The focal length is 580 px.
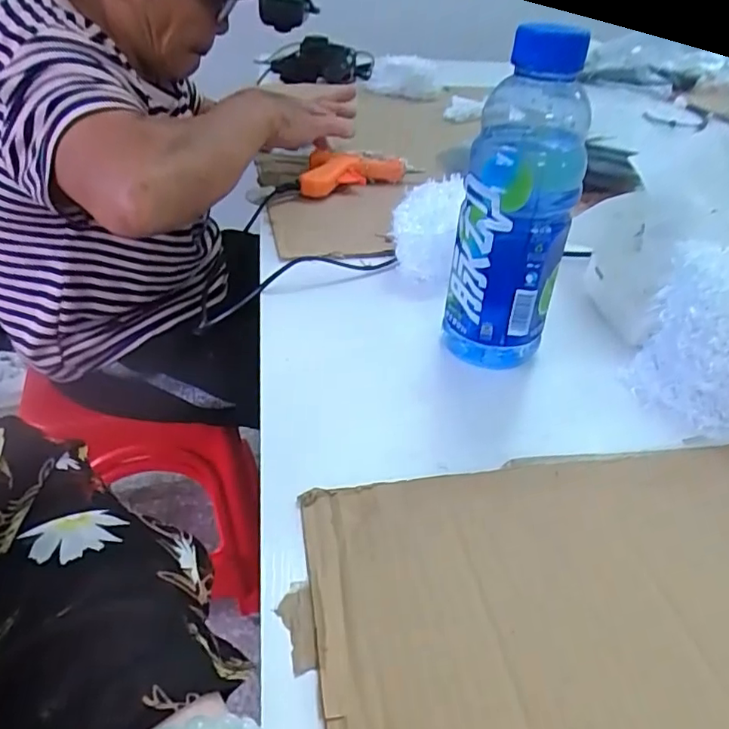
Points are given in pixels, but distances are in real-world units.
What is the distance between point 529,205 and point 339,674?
0.27 meters

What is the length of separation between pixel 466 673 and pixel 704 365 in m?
0.25

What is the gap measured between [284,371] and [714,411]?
0.36 metres

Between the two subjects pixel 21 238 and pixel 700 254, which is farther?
pixel 21 238

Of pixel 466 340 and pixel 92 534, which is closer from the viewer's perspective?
pixel 92 534

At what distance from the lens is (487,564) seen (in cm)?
27.4

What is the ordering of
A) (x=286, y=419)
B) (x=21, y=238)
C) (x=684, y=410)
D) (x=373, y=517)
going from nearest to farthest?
(x=373, y=517) < (x=684, y=410) < (x=286, y=419) < (x=21, y=238)

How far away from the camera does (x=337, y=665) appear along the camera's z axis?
0.24 m

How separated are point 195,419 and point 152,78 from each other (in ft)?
1.47

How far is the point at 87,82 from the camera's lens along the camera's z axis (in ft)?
1.79

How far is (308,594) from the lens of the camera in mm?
267

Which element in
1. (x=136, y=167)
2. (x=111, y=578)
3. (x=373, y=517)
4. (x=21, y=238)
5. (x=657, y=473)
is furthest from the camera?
(x=21, y=238)

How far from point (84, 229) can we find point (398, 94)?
0.84 m

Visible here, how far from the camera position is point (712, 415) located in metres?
0.37

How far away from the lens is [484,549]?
280 millimetres

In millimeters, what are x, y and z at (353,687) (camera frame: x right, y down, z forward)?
(-4, 128, 232)

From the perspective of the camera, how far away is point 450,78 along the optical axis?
48.75 inches

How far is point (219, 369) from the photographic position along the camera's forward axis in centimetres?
84.5

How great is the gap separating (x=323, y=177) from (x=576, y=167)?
0.38m

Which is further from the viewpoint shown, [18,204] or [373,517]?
[18,204]

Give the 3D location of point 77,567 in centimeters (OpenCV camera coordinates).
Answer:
(-10.9, 7.7, 22.1)

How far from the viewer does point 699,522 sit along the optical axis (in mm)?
311

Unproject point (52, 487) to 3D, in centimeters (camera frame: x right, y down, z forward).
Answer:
(-12.5, 4.9, 23.5)
